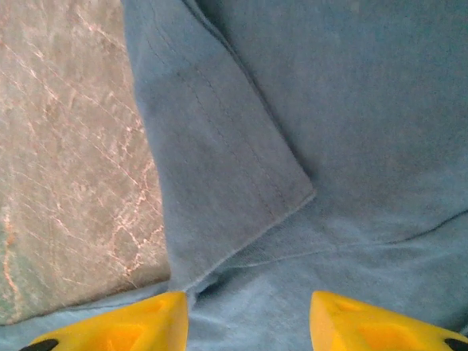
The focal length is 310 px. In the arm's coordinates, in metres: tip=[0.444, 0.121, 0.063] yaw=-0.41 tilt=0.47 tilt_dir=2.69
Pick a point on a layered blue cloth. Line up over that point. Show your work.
Layered blue cloth: pixel (322, 133)
Where the gripper would land: (293, 238)
Error right in the picture ≈ 0.007 m
Error up in the picture ≈ 0.044 m
Picture right, in the arm's axes = (cos(yaw), sin(yaw)) = (cos(-0.41), sin(-0.41)) = (0.917, -0.399)
Picture up, in the arm's axes = (-sin(yaw), cos(yaw)) = (0.399, 0.917)
Move = error right × picture right + error up × picture up = 0.007 × (0.917, -0.399) + 0.044 × (0.399, 0.917) = (0.024, 0.038) m
New position = tip + move = (0.444, 0.121) + (0.024, 0.038) = (0.468, 0.159) m
Length of the move = √(0.024² + 0.038²) = 0.045 m
Already lined up (within 0.02 m)? 0.045 ≥ 0.02, so no
